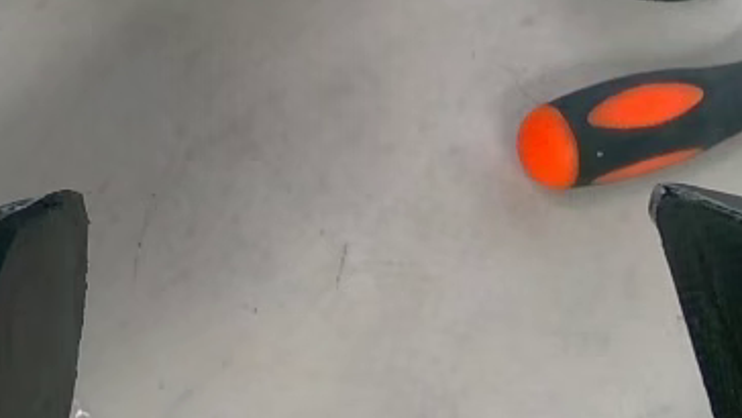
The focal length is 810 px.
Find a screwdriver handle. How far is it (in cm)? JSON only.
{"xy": [628, 127], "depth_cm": 20.9}
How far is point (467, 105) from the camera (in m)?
0.227
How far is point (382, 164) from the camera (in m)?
0.219
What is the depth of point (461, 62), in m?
0.234
